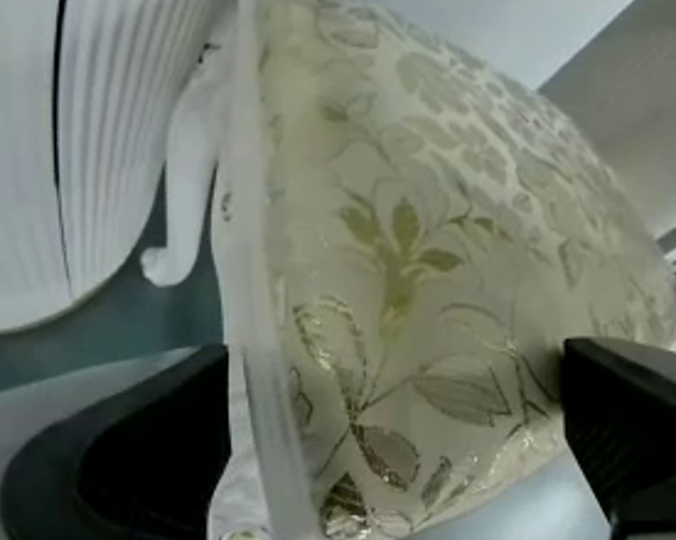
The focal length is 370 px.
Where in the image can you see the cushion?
(414, 254)

